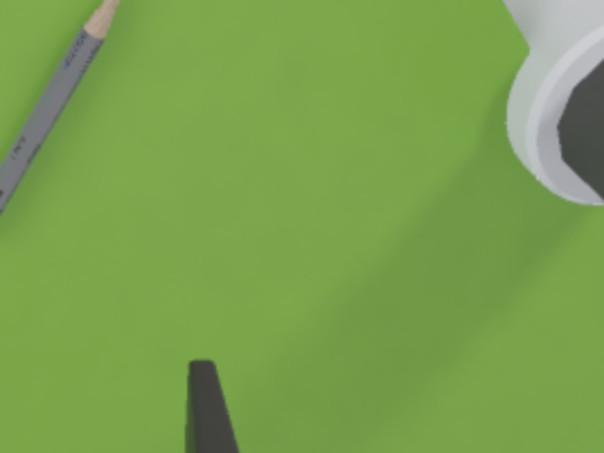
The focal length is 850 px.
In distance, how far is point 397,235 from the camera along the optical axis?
40.2 centimetres

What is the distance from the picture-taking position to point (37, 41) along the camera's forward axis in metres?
0.31

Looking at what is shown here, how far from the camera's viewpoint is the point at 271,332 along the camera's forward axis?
0.42 meters

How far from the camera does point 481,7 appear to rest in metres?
0.35

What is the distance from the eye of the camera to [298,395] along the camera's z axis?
0.44 metres

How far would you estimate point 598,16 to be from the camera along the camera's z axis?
35.1cm

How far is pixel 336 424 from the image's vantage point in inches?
18.21

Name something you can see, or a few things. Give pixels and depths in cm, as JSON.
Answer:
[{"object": "pencil", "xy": [41, 122], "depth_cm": 31.4}]

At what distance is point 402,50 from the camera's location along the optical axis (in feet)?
1.14
